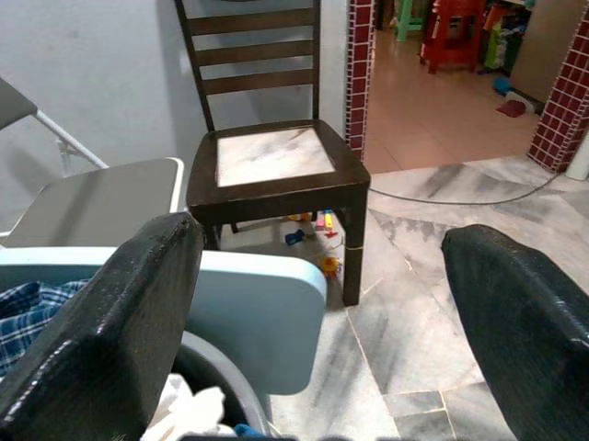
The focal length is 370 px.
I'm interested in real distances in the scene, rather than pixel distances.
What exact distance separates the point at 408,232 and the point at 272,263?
1074 millimetres

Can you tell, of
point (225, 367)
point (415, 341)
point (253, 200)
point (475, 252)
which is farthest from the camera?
point (415, 341)

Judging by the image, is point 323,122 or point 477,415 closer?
point 477,415

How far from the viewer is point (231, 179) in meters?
0.89

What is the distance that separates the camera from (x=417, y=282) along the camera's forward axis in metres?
1.16

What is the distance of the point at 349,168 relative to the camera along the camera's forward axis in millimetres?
889

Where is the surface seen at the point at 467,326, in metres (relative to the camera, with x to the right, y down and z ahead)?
(0.043, 0.027, 0.091)

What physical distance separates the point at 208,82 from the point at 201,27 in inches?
5.46

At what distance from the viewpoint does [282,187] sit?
0.84 meters

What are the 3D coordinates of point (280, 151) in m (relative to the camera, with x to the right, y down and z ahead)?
(-0.034, -0.171, 0.984)

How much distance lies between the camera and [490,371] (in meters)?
0.08

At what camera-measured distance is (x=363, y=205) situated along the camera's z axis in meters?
0.88

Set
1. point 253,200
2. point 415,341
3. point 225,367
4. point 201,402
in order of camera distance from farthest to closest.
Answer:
1. point 415,341
2. point 253,200
3. point 225,367
4. point 201,402

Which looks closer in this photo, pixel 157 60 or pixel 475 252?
pixel 475 252

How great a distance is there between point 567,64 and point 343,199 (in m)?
1.24

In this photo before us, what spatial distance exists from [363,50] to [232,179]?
0.60 m

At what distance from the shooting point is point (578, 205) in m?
1.42

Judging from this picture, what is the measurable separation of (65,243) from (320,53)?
846 mm

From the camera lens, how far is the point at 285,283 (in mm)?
354

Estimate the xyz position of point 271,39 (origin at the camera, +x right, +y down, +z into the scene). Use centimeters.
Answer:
(-6.4, -50.9, 107.9)

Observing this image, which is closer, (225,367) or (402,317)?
(225,367)

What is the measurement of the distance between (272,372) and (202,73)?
36.06 inches

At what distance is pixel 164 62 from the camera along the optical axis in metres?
1.08
